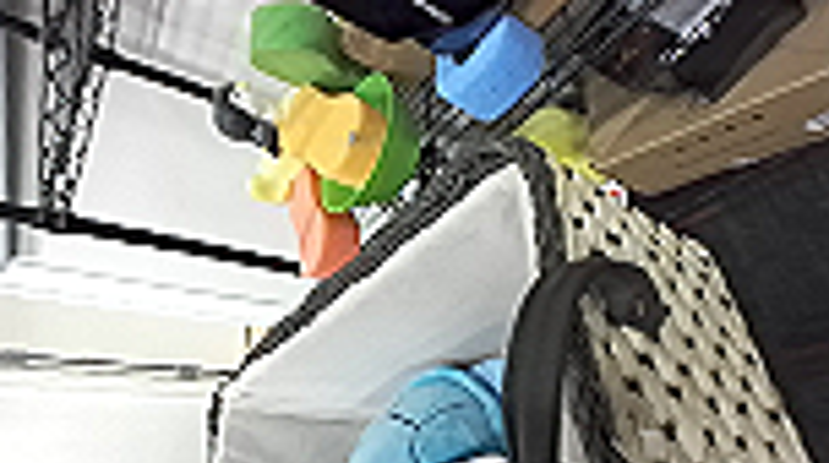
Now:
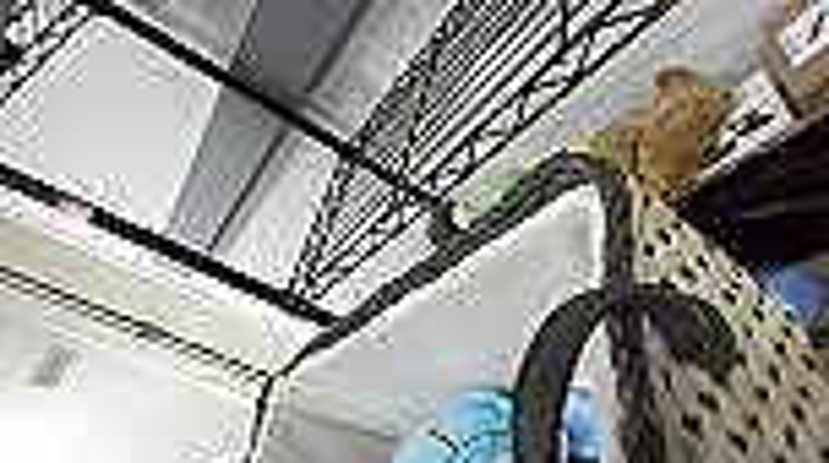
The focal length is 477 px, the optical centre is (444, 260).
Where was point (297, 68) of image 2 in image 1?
out of view
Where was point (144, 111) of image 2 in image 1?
out of view
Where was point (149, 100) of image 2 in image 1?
out of view
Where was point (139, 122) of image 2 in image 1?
out of view
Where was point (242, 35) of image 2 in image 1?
out of view
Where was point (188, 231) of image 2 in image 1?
out of view
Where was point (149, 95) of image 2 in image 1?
out of view
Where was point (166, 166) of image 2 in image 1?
out of view
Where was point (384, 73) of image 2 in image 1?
out of view
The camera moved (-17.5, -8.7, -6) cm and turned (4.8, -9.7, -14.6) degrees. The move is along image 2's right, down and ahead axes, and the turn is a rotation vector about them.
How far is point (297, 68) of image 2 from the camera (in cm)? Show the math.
Same point in image 1: out of view, so can't triangulate
Estimated depth ≈ 66.3 cm
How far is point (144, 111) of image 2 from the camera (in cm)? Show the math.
Same point in image 1: out of view, so can't triangulate
Estimated depth ≈ 83.4 cm
